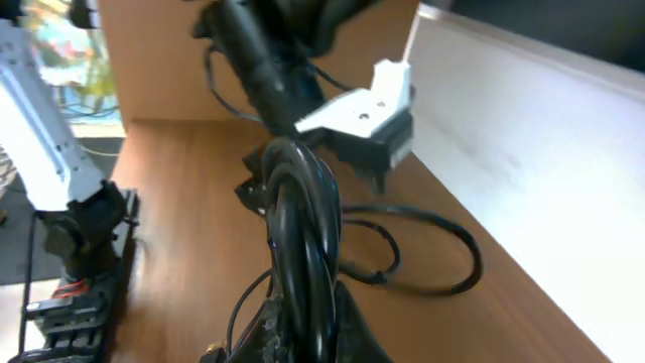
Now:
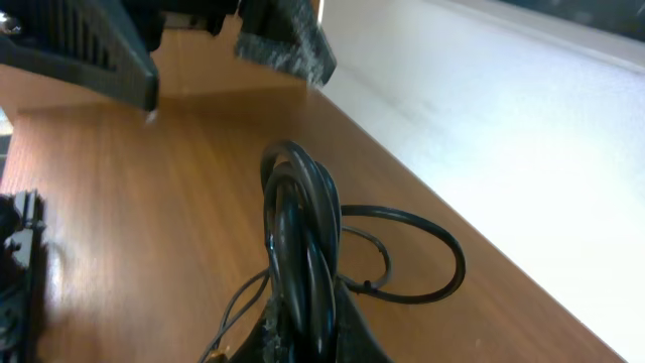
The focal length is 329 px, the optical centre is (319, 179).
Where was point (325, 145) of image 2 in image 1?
[393, 186]
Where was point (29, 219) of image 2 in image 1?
[128, 214]
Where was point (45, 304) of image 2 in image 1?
[128, 293]
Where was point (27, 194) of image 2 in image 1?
[129, 192]
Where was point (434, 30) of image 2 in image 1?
[524, 86]
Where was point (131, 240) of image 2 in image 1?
[205, 249]
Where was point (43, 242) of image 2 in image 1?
[134, 237]
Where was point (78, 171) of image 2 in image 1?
[169, 179]
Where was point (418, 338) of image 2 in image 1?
out of view
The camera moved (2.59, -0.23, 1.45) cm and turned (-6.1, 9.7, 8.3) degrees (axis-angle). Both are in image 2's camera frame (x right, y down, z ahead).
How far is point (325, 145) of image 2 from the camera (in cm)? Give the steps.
Same point in image 1: (393, 186)
Lens distortion: small
With the camera's turn undone = (393, 186) rotated by (6.1, -9.7, -8.3) degrees = (334, 145)
Disparity in x = 334 − 325 = 9 px, too small to triangulate
Depth ≈ 85.8 cm
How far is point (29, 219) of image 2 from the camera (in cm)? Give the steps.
Same point in image 1: (128, 214)
Lens distortion: small
With the camera's turn undone = (128, 214) rotated by (6.1, -9.7, -8.3) degrees = (53, 216)
Disparity in x = 53 − 29 = 24 px
Pixels from centre = 53 − 319 = -266 px
Depth = (focal length × move right − pixels from centre × move ahead) / disparity = (329 × 2.59 − (-266) × 1.45) / 24 = (852.11 − (-385.7)) / 24 = 1237.81 / 24 = 51.6 cm
